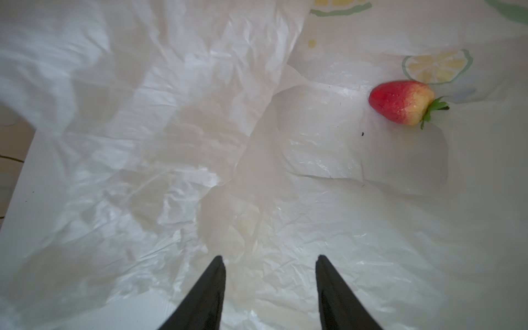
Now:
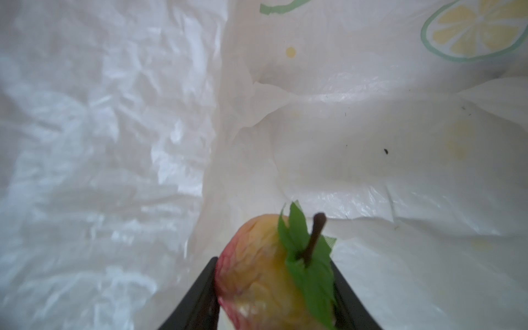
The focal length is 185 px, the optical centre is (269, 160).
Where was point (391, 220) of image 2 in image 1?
[361, 181]
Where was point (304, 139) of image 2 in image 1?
[305, 115]
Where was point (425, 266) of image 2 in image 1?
[377, 210]
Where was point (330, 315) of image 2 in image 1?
on the gripper
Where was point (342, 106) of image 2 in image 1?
[338, 96]
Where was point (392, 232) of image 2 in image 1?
[360, 188]
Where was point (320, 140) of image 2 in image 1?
[318, 118]
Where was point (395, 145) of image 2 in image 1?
[371, 132]
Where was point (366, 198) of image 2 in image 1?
[347, 164]
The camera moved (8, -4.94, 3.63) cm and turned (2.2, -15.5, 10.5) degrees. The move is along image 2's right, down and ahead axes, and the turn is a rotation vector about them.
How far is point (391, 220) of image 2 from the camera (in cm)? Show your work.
Same point in image 1: (361, 181)
Lens distortion: small
With the camera's turn undone = (361, 181) rotated by (-2.2, 15.5, -10.5) degrees = (439, 167)
Parallax in y = 167 - 220 = -53 px
Pixels from centre = 167 - 160 = 7 px
Depth = (focal length · move down - pixels from centre · move ahead) / parallax = (185 · (-4.94) - 7 · 3.63) / (-53) = (-913.9 - 25.41) / (-53) = -939.31 / (-53) = 17.7 cm
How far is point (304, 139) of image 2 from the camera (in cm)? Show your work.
Same point in image 1: (305, 115)
Lens distortion: small
With the camera's turn undone = (305, 115) rotated by (-2.2, 15.5, -10.5) degrees = (351, 108)
Parallax in x = 351 - 304 = 47 px
Pixels from centre = 351 - 269 = 82 px
Depth = (focal length · move right - pixels from centre · move ahead) / parallax = (185 · 8 - 82 · 3.63) / 47 = (1480 - 297.66) / 47 = 1182.34 / 47 = 25.2 cm
